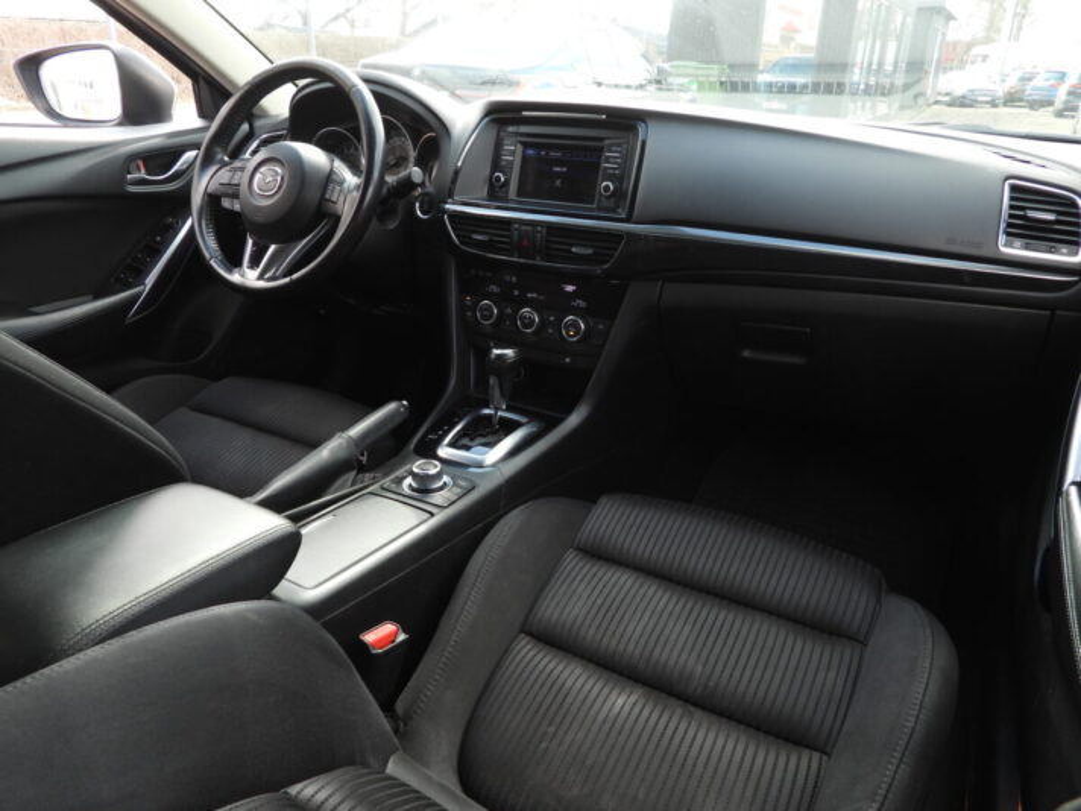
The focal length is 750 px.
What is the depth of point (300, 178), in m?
1.10
